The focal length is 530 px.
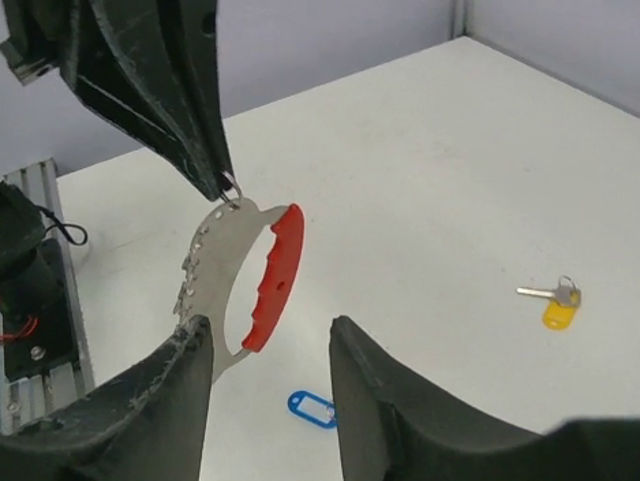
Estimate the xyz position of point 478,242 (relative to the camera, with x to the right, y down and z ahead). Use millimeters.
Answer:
(161, 3, 559)

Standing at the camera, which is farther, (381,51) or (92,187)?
(381,51)

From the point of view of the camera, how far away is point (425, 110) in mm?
765

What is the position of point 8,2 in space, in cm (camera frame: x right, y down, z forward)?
(-10.7, -8.2, 17.7)

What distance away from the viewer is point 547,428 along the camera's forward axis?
0.41 meters

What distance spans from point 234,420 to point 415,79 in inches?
23.70

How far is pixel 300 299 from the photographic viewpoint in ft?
1.72

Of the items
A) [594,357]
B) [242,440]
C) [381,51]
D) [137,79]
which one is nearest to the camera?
[137,79]

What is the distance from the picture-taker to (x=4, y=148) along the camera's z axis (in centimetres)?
74.4

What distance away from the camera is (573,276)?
513mm

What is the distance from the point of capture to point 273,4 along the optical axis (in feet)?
2.65

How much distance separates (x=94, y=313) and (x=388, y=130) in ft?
1.45

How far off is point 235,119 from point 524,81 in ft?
1.39

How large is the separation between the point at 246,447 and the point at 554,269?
0.33 meters

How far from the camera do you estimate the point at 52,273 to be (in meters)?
0.56

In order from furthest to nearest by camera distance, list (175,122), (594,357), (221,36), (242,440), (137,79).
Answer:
(221,36) > (594,357) > (242,440) > (175,122) > (137,79)

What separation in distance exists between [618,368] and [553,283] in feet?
0.32

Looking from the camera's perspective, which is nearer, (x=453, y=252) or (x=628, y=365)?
(x=628, y=365)

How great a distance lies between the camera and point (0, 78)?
690mm

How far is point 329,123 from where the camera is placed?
2.510 ft

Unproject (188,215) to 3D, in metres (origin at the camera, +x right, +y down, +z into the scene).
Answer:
(-0.161, -0.031, 0.642)

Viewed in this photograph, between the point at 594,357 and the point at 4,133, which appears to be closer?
the point at 594,357

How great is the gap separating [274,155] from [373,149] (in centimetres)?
13.1
